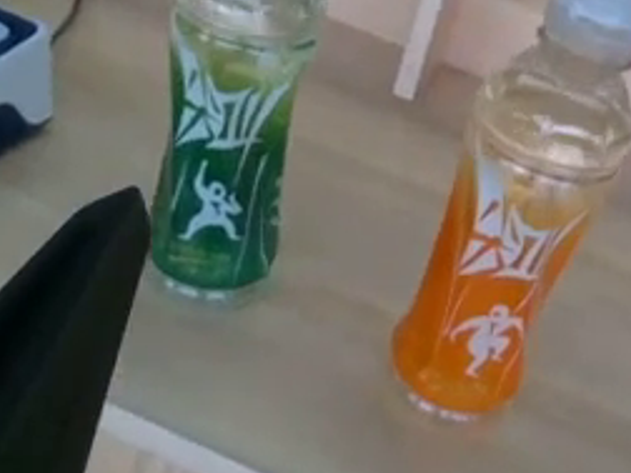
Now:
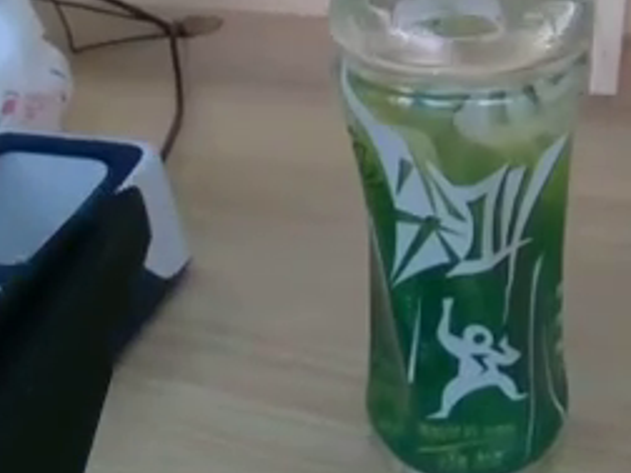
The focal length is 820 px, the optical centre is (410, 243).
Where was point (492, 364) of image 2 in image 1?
[222, 210]
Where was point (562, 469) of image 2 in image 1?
[262, 304]
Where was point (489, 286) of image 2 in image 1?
[229, 159]
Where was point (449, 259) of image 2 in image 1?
[209, 135]
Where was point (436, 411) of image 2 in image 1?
[183, 233]
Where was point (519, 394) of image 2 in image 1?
[236, 236]
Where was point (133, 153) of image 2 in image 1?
[31, 28]
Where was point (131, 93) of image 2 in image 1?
out of view
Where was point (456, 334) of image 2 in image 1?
[205, 185]
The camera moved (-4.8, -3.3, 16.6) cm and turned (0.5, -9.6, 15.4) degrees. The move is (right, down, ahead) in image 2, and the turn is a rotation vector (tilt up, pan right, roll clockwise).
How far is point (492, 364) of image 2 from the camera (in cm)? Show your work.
Match in image 1: (222, 210)
Lens distortion: small
Corrected for the turn = (222, 210) rotated by (-0.5, 9.6, -15.4) degrees = (360, 250)
Shift in x = 360 − 492 = -132 px
Pixels from centre = 360 − 410 = -50 px
Depth = (focal length × move right − pixels from centre × move ahead) ÷ shift = (820 × (-4.8) − (-50) × 16.6) ÷ (-132) = (-3936 − (-830)) ÷ (-132) = -3106 ÷ (-132) = 23.5 cm
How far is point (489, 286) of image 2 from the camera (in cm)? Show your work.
Match in image 1: (229, 159)
Lens distortion: small
Corrected for the turn = (229, 159) rotated by (-0.5, 9.6, -15.4) degrees = (353, 200)
Shift in x = 353 − 489 = -136 px
Pixels from centre = 353 − 410 = -57 px
Depth = (focal length × move right − pixels from centre × move ahead) ÷ shift = (820 × (-4.8) − (-57) × 16.6) ÷ (-136) = (-3936 − (-946.2)) ÷ (-136) = -2989.8 ÷ (-136) = 22.0 cm
